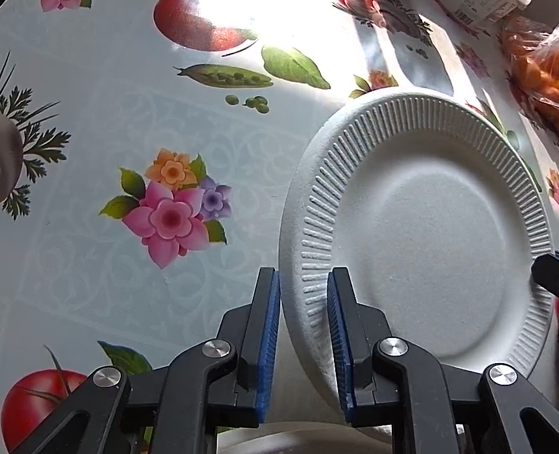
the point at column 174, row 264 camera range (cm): 16
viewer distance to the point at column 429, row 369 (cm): 7
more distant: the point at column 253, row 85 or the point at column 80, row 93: point at column 253, row 85
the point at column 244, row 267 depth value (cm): 17
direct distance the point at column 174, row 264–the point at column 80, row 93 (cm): 11
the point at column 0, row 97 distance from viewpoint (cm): 14
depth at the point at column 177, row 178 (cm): 17
